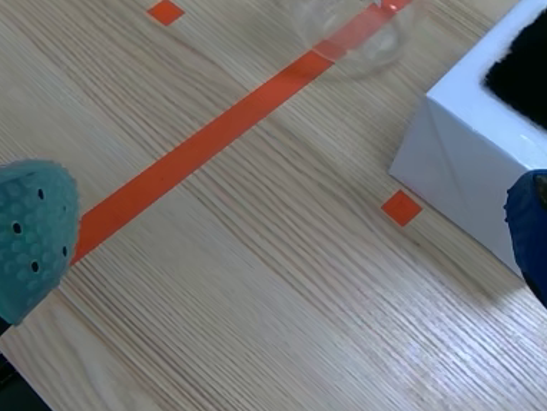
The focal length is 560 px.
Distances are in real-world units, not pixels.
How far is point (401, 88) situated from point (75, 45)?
0.222m

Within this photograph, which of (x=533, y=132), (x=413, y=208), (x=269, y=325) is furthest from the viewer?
(x=413, y=208)

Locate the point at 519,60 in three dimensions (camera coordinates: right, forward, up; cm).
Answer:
(13.8, 29.6, 8.1)

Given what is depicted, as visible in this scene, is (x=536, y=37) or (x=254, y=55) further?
(x=254, y=55)

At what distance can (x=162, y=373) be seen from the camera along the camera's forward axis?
0.949 feet

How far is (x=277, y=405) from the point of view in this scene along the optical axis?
0.933ft

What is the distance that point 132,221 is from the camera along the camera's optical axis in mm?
325

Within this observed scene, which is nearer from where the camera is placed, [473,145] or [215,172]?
[473,145]

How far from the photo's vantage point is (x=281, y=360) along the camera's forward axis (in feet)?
0.967

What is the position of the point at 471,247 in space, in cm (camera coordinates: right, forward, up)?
(12.1, 33.2, -2.5)

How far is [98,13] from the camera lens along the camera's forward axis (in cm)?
39.5

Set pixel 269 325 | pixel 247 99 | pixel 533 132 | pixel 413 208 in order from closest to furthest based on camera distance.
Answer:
pixel 533 132 < pixel 269 325 < pixel 413 208 < pixel 247 99

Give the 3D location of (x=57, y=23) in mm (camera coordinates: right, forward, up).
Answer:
(-144, 388, 123)

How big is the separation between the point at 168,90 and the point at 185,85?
12 mm

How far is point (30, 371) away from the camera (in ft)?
0.940

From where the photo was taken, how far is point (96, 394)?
0.283 metres

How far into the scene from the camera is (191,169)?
34.3 centimetres

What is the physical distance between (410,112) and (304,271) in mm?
140

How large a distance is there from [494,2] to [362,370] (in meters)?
0.324

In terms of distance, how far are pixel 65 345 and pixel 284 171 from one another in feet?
0.495

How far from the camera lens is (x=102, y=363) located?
290 millimetres

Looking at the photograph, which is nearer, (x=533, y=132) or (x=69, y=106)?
(x=533, y=132)

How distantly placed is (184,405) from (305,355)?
64mm
